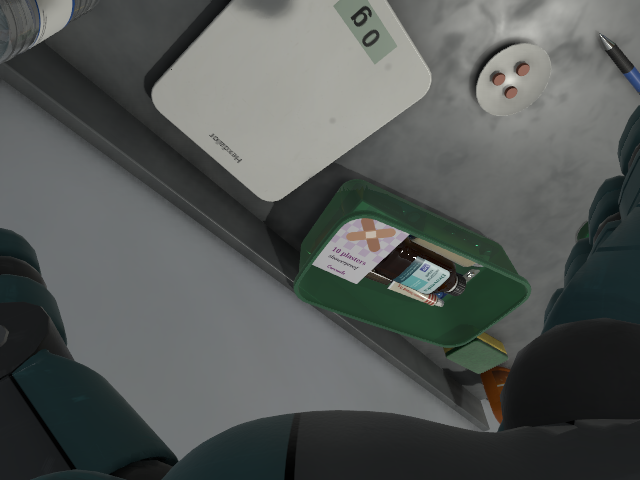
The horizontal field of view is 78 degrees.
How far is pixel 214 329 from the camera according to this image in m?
0.36

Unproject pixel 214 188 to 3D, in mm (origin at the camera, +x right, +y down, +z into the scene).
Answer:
(-119, -58, 448)

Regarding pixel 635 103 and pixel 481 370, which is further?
pixel 481 370

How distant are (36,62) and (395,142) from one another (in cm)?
33.5

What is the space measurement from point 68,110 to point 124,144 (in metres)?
0.05

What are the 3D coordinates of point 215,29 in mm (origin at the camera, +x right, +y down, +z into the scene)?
(-88, -176, 332)

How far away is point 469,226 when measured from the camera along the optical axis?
50.9 centimetres

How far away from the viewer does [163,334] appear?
1.042 feet

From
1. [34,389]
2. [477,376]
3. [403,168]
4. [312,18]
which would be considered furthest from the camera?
[477,376]

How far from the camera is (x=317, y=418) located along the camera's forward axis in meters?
0.04

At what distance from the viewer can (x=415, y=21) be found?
34.8cm

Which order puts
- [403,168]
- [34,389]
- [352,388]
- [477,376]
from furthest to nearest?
1. [477,376]
2. [352,388]
3. [403,168]
4. [34,389]

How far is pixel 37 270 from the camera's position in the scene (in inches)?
5.85

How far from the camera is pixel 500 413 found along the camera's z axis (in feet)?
2.25

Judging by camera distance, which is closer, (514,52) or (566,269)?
(566,269)

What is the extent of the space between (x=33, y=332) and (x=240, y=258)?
34.6cm

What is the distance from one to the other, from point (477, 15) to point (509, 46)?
40 mm

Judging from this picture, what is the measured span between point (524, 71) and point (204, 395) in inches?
15.89

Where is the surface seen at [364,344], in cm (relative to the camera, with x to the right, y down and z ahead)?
(6.5, 15.3, 58.1)

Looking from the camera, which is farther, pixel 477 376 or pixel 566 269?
pixel 477 376

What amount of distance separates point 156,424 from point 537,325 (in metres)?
0.61

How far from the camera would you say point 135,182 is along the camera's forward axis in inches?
14.81

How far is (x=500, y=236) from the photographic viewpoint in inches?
20.56
